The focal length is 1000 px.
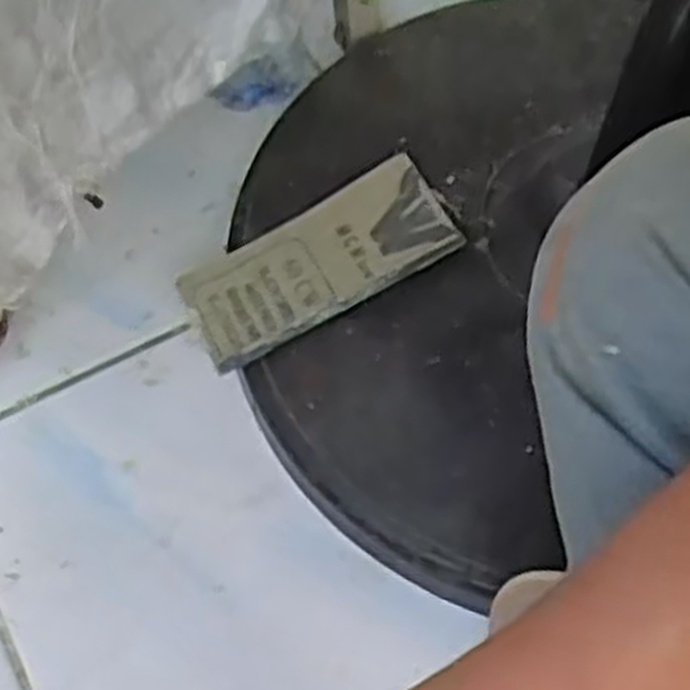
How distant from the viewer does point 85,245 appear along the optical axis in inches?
22.28

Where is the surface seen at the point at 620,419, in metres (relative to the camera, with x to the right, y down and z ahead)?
(0.086, 0.023, 0.313)

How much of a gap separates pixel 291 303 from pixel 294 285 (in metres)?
0.01

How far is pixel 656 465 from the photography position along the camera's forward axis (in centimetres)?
30.6

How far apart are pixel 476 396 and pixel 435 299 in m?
0.06

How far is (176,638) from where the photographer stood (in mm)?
457

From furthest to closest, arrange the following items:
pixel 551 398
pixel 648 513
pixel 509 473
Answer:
pixel 509 473 > pixel 551 398 > pixel 648 513

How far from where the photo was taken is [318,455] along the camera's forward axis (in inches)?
18.49

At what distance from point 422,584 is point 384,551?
2.5cm

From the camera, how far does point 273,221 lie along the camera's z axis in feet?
1.73

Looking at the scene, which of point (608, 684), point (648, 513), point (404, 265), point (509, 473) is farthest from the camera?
point (404, 265)

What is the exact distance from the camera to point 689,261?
30.9 centimetres

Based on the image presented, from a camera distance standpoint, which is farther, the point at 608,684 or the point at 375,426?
the point at 375,426

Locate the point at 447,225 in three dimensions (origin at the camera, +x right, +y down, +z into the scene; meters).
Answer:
(0.051, -0.060, 0.500)

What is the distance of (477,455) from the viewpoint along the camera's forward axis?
452 millimetres

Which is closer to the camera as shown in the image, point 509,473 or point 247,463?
point 509,473

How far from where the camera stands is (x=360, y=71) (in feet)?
1.88

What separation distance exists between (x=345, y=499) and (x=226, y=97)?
27.3cm

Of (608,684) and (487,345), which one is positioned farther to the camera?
(487,345)

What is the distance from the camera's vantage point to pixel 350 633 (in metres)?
0.46

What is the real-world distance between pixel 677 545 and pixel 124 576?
294mm

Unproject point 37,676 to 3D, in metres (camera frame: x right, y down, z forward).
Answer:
(-0.141, 0.152, 0.454)

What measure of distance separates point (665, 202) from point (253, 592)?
264 millimetres
